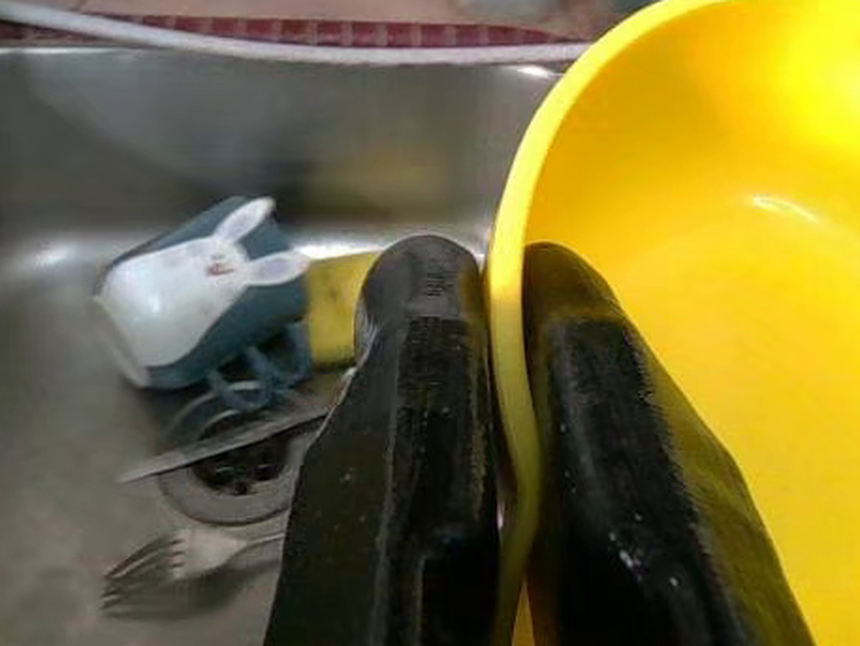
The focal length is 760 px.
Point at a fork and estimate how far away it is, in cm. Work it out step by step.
Position in the image: (187, 554)
Edges: (173, 532), (197, 579)
Apparent span = √((197 − 173)² + (579 − 532)²) = 53 px
Actual span ≈ 2.5 cm
Distance from the camera = focal length × actual span / apparent span = 760 × 2.5 / 53 = 35.8 cm
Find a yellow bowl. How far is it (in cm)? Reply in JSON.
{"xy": [785, 157], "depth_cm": 14.0}
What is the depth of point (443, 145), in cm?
45.3
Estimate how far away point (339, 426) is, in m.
0.067
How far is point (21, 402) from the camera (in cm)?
40.6
